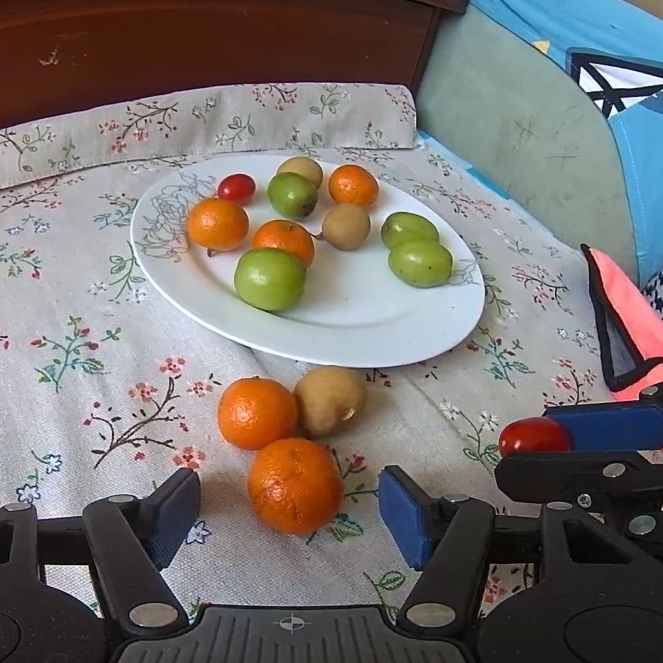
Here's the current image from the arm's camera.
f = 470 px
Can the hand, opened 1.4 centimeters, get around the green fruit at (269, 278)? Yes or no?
no
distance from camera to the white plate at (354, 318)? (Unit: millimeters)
232 millimeters
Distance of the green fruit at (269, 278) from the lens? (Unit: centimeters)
20.7 centimeters
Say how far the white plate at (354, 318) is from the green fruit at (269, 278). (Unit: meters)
0.050 meters
